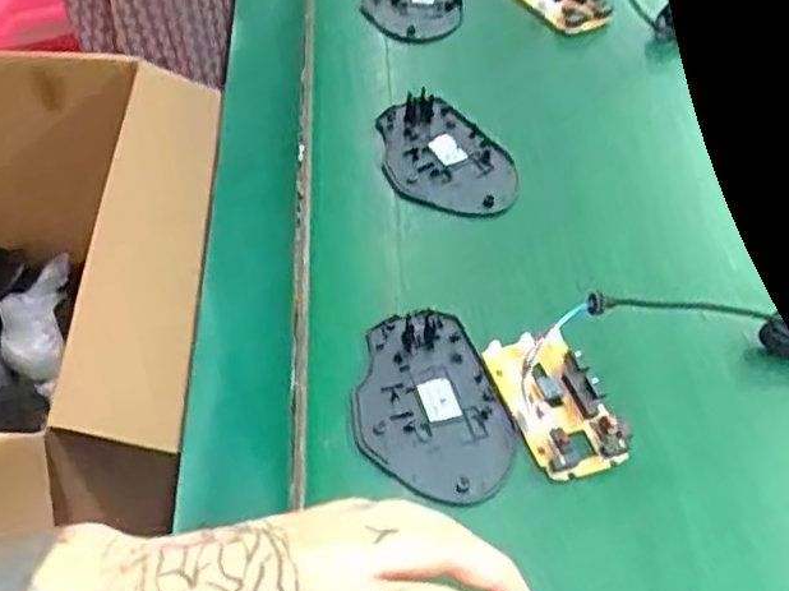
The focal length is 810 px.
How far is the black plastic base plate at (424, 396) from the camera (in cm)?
39.6
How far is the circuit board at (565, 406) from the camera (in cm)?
39.5
